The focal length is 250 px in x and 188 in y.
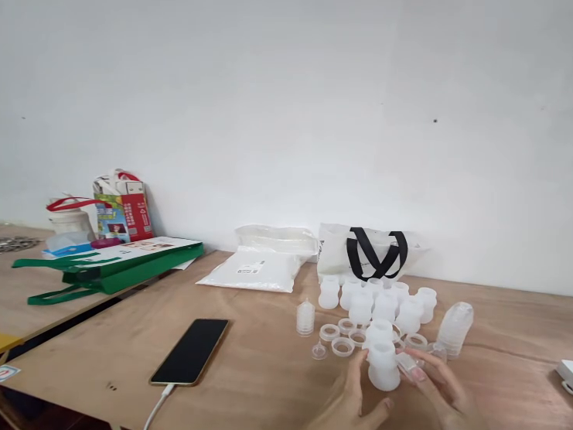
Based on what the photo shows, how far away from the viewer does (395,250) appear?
529 mm

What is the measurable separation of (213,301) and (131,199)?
583 mm

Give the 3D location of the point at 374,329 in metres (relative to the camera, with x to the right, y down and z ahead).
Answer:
(0.155, 0.267, 0.403)

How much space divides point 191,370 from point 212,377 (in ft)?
0.137

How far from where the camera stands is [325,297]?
1.940ft

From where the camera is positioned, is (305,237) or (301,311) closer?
(301,311)

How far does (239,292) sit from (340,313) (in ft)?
0.936

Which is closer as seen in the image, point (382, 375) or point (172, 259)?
point (382, 375)

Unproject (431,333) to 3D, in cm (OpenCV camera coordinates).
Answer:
(31.2, 33.9, 47.7)

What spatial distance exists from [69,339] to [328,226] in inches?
25.13

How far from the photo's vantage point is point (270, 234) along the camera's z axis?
2.844 ft

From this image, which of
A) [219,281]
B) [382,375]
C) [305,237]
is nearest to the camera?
[382,375]

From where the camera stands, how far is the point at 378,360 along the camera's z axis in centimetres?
35.2

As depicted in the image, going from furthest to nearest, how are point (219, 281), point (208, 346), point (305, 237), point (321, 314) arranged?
1. point (305, 237)
2. point (219, 281)
3. point (321, 314)
4. point (208, 346)

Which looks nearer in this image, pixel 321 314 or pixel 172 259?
pixel 321 314

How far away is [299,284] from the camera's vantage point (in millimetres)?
716

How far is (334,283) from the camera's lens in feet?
1.924

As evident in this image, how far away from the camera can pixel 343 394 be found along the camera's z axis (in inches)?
11.52

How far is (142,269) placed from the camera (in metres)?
0.784

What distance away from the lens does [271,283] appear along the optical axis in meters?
0.665

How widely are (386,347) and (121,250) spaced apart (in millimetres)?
820

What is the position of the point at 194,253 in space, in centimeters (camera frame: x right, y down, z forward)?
(-32.9, 19.0, 94.1)

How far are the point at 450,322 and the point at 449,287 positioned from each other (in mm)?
325
